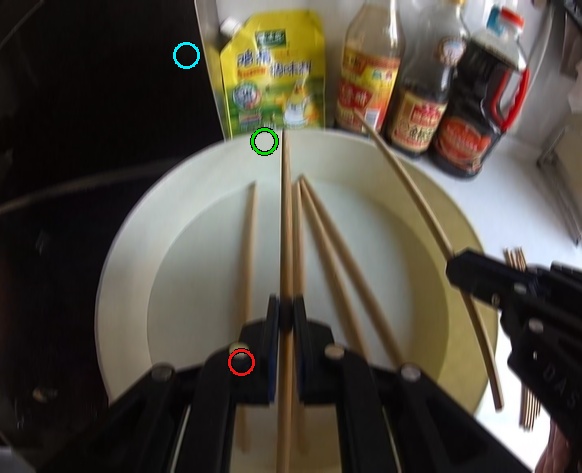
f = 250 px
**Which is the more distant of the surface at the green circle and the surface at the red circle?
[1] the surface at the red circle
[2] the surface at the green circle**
2

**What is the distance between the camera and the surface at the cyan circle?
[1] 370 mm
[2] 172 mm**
2

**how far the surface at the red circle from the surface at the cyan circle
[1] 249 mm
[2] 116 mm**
1

